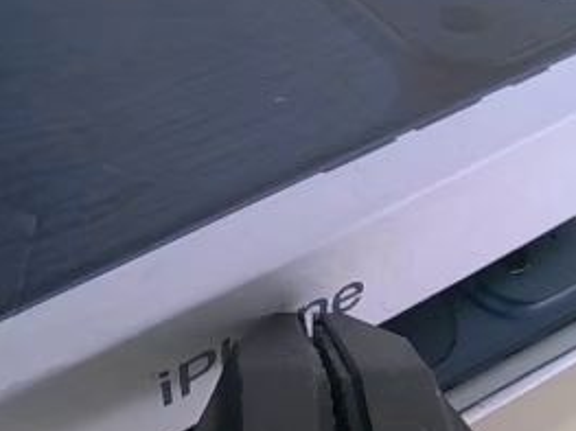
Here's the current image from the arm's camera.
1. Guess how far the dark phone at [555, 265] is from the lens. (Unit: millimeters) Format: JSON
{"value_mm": 161}
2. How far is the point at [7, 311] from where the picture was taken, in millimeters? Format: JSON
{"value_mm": 85}
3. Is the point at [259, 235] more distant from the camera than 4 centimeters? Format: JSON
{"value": true}
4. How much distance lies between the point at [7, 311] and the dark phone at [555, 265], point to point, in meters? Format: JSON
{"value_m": 0.11}
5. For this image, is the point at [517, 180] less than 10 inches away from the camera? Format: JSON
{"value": true}
